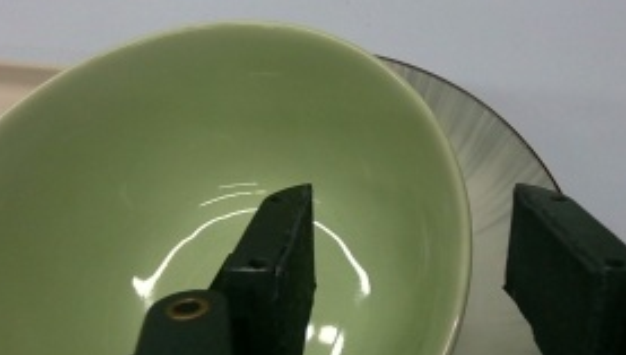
Operator: Tell me which of point (468, 84) and point (346, 71) sits nearer to the lens.
Robot: point (346, 71)
Operator: How far off is the striped plate at (484, 333) from whoever took this picture? Give it in centimeters. Round it.
Robot: 14
Operator: what's the real distance the striped plate at (484, 333) to point (190, 182)
Give it in centimeters. Round it.
Robot: 10
